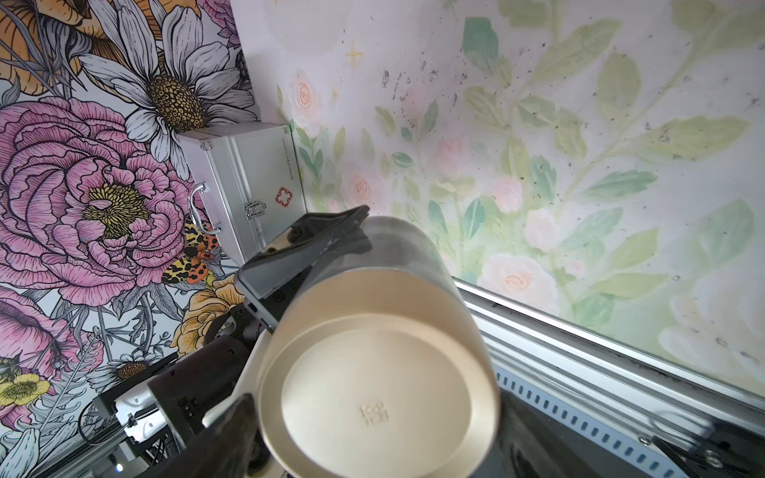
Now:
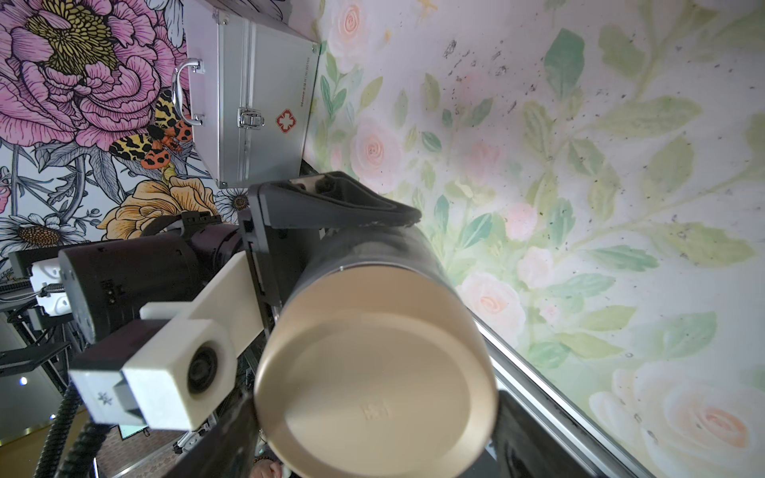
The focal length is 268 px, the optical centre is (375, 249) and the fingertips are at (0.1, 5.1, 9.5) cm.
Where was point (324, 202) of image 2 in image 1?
[292, 250]
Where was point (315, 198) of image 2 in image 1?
[284, 251]
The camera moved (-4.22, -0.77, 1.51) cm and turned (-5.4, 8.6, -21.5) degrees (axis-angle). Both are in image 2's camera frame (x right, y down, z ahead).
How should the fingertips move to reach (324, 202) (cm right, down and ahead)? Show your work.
Match in image 1: (292, 250)
Lens distortion: small
With the camera's turn undone = (292, 250) rotated by (5.4, -8.6, 21.5) degrees = (256, 184)
Disparity in x = 256 - 324 = -68 px
Pixels from centre = 256 - 375 = -119 px
Depth = (focal length × move right - pixels from centre × move ahead) / disparity = (268 × (-4.22) - (-119) × 1.51) / (-68) = (-1130.96 - (-179.69)) / (-68) = -951.27 / (-68) = 14.0 cm
Right of the camera ≈ -2.7 cm
Down from the camera ≈ -2.3 cm
Offset = (right, down, depth) - fingertips = (-2.7, -2.3, 14.0) - (0.1, 5.1, 9.5) = (-2.8, -7.4, 4.5) cm
Would closing now pinch that exact spot? no
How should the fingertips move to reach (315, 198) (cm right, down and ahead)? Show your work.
Match in image 1: (284, 251)
Lens distortion: small
With the camera's turn undone = (284, 251) rotated by (5.4, -8.6, 21.5) degrees = (247, 182)
Disparity in x = 247 - 315 = -68 px
Pixels from centre = 247 - 375 = -128 px
Depth = (focal length × move right - pixels from centre × move ahead) / disparity = (268 × (-4.22) - (-128) × 1.51) / (-68) = (-1130.96 - (-193.28)) / (-68) = -937.68 / (-68) = 13.8 cm
Right of the camera = (x - centre x) × depth / focal length = (315 - 375) × 13.8 / 268 = -3.1 cm
Down from the camera = (y - centre y) × depth / focal length = (198 - 249) × 13.8 / 268 = -2.6 cm
Offset = (right, down, depth) - fingertips = (-3.1, -2.6, 13.8) - (0.1, 5.1, 9.5) = (-3.2, -7.7, 4.3) cm
Would closing now pinch that exact spot? no
